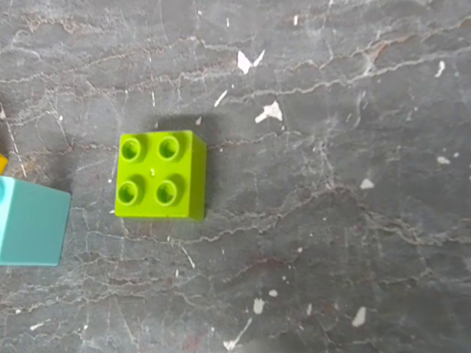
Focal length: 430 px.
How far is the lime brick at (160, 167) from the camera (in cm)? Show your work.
Real span ≈ 3.1 cm
Edges: (159, 218), (162, 131)
Span in the image = √((162 - 159)² + (218 - 131)²) = 87 px
Depth = focal length · real span / span in the image = 430 · 3.1 / 87 = 15.3 cm
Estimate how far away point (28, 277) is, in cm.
20.3
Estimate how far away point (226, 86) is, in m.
0.187
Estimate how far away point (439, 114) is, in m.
0.159
